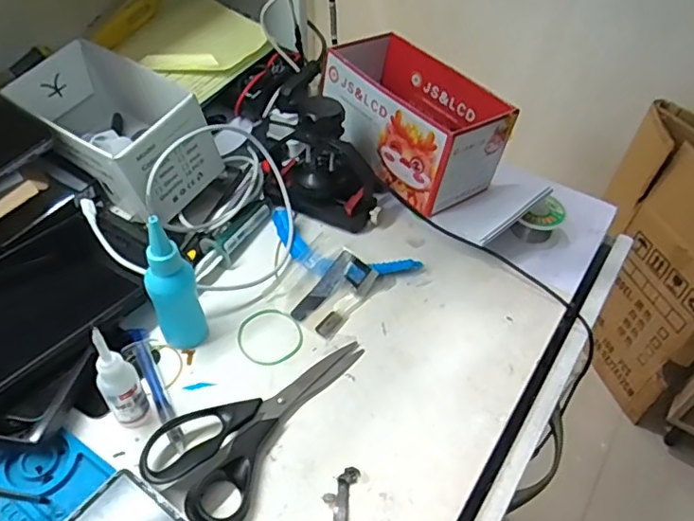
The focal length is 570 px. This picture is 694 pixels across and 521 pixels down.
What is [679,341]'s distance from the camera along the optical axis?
3.513 ft

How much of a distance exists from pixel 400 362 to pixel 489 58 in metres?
1.161

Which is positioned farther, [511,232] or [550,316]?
[511,232]

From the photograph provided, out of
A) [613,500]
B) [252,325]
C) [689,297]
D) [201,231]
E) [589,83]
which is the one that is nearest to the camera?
[252,325]

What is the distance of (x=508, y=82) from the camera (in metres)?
1.428

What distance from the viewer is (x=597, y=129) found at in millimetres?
1360

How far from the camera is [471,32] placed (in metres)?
1.380

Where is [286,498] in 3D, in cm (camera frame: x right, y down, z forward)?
(-4.0, 15.7, 37.3)

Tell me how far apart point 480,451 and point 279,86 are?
0.404m

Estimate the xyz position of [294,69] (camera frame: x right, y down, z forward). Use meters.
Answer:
(-0.057, -0.208, 0.617)

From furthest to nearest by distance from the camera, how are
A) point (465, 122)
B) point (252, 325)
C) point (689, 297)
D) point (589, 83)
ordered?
point (589, 83) > point (689, 297) > point (465, 122) > point (252, 325)

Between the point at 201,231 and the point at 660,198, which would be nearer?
the point at 201,231

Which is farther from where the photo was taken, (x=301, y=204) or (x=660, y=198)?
(x=660, y=198)

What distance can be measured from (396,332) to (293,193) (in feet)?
0.568

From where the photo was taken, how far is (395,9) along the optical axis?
4.923ft

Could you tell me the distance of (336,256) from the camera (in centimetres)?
50.1

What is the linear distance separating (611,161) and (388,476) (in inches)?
49.58

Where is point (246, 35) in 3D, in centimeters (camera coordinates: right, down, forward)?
(-10.6, -23.8, 59.9)

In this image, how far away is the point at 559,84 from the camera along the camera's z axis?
134.5cm

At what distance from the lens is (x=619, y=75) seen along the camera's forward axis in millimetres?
1225

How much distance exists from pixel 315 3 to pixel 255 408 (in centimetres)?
145.1

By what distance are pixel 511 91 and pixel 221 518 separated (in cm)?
132.6

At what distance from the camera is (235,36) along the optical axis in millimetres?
603
